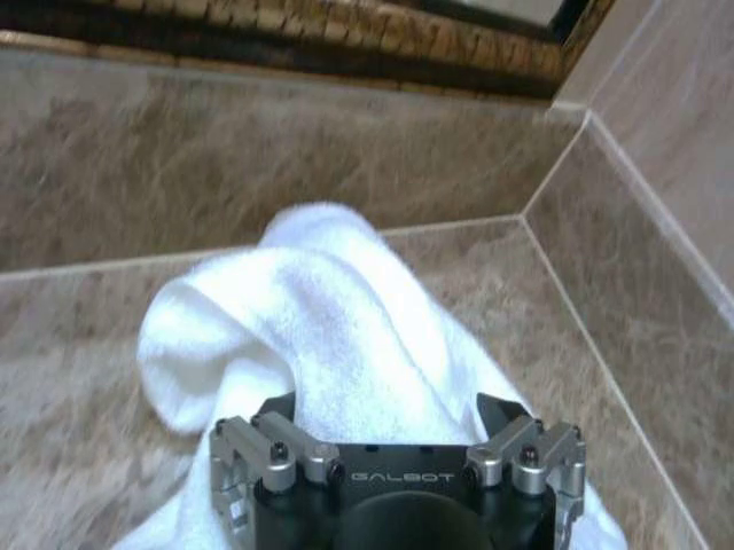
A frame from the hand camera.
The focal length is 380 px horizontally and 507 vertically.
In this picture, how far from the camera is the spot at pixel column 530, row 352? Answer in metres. Depth: 0.38 m.
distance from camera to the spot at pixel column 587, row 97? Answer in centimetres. 40 cm or so.
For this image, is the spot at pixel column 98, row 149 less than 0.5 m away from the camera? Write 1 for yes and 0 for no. 1
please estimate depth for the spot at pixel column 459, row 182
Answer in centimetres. 38 cm, roughly.
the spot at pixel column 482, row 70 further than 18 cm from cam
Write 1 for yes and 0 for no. 1
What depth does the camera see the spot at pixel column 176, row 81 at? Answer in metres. About 0.20 m.
